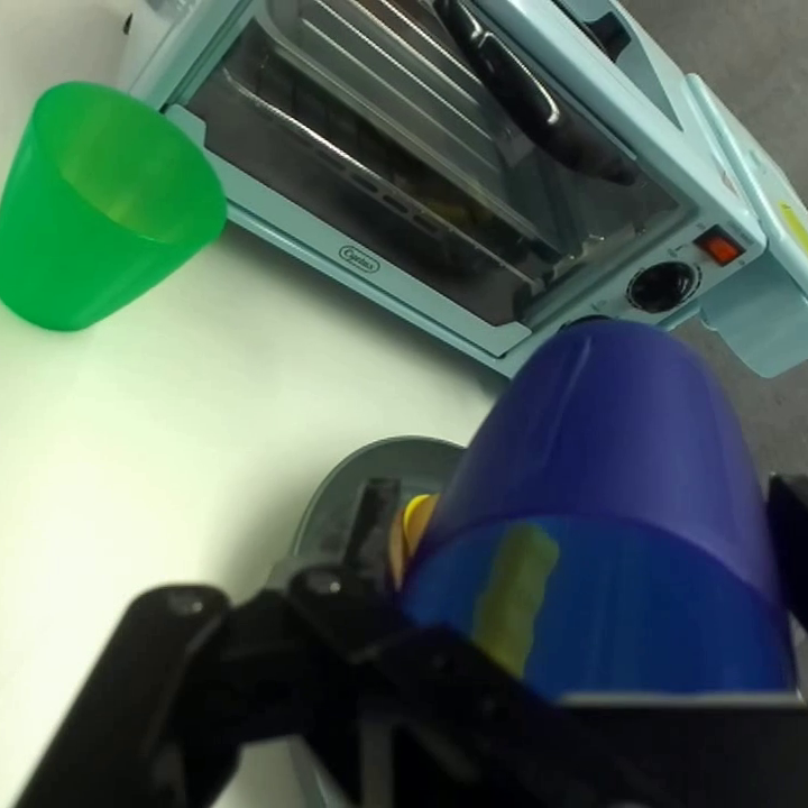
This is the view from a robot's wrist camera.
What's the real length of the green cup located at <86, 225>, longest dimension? Approximately 3.9 in
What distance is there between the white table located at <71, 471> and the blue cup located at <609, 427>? Approximately 9.4 in
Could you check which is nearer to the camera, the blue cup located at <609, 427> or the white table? The blue cup
